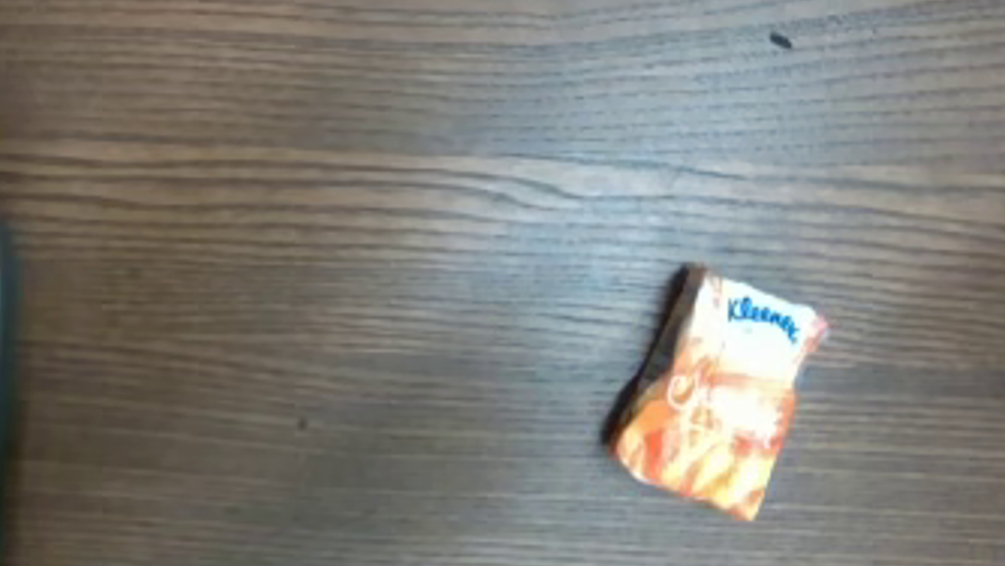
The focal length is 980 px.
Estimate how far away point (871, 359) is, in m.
0.357
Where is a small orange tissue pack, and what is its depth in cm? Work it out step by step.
Location: (711, 398)
Opposite edges: (679, 491), (754, 291)
Apparent span = √((754 − 679)² + (491 − 291)²) = 214 px
True span ≈ 7.2 cm
Distance = focal length × true span / apparent span = 980 × 7.2 / 214 = 33.0 cm
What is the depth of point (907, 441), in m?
0.358
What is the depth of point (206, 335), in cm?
34.7
